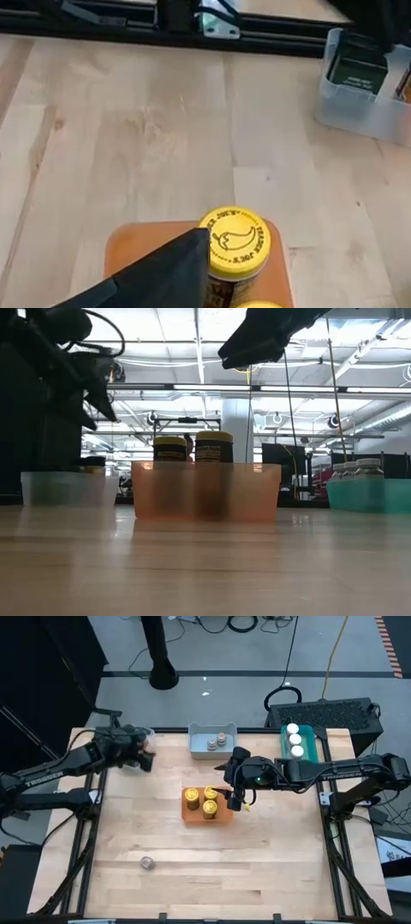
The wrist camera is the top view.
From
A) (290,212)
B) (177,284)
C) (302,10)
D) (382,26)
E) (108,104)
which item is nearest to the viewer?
(177,284)

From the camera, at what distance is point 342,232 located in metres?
0.375

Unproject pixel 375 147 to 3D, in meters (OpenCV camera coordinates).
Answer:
(0.209, -0.010, 0.458)

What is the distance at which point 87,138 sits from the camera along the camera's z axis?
44.2 centimetres

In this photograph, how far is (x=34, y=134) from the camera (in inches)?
17.36

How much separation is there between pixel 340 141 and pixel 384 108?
0.214ft

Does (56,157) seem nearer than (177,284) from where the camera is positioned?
No

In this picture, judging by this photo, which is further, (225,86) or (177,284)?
(225,86)

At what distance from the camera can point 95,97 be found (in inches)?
19.06

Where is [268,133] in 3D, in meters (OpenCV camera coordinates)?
(0.076, -0.024, 0.462)

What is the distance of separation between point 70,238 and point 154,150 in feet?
0.401

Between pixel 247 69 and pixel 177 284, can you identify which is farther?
pixel 247 69

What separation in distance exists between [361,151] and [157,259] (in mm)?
416

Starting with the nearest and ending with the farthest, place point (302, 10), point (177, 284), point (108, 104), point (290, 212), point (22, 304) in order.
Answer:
point (177, 284)
point (22, 304)
point (290, 212)
point (108, 104)
point (302, 10)

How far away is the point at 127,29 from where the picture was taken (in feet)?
1.791

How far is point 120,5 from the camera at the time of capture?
586 mm

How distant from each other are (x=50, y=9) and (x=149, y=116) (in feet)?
0.612

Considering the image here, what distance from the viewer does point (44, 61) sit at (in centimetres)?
52.2

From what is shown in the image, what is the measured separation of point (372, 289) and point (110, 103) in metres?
0.348

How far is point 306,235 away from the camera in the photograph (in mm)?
372

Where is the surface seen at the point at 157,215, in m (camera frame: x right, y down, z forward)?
(-0.043, 0.058, 0.382)

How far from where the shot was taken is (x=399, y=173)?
431mm

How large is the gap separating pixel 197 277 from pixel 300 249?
0.950 feet
